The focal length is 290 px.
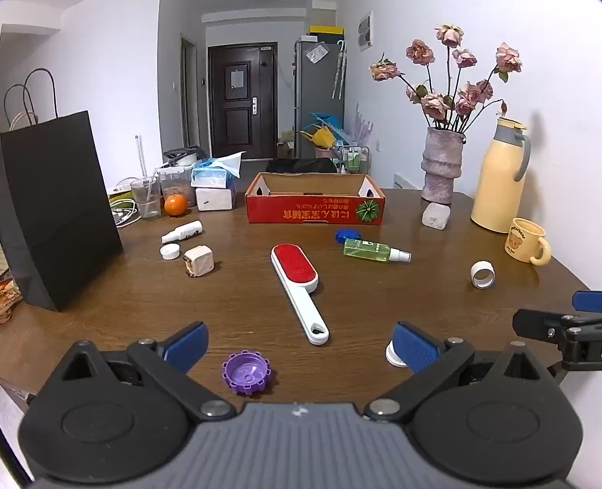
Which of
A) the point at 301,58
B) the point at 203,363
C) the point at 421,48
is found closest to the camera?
the point at 203,363

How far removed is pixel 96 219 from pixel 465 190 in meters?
1.275

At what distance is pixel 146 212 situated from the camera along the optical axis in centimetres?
71.2

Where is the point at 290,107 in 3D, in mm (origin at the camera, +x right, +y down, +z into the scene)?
(-178, -2345, 4556)

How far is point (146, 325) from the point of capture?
1.219 ft

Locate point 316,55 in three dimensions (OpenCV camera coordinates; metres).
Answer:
(0.166, -2.116, 2.736)

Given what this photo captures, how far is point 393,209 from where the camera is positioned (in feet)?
2.573

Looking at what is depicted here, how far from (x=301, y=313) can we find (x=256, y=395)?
0.431 feet

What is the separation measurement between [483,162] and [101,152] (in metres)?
3.328

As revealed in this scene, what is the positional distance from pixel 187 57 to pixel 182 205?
13.065 feet

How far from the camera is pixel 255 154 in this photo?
487.9cm

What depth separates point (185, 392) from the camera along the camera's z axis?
0.205 ft

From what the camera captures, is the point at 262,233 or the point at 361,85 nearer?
the point at 262,233

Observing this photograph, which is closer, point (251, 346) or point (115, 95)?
point (251, 346)

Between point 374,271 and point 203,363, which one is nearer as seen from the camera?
point 203,363

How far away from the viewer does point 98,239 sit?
1.637ft

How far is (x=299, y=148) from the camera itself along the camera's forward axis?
3308 mm

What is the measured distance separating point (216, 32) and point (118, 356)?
208.95 inches

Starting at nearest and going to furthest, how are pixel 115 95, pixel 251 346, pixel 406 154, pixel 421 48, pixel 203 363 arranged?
pixel 203 363, pixel 251 346, pixel 421 48, pixel 406 154, pixel 115 95

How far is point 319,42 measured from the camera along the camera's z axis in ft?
8.798

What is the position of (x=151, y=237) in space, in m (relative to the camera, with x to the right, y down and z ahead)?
(-0.354, -0.019, 0.625)

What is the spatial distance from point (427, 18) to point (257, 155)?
13.421ft

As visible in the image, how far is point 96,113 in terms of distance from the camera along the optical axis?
2.287 m
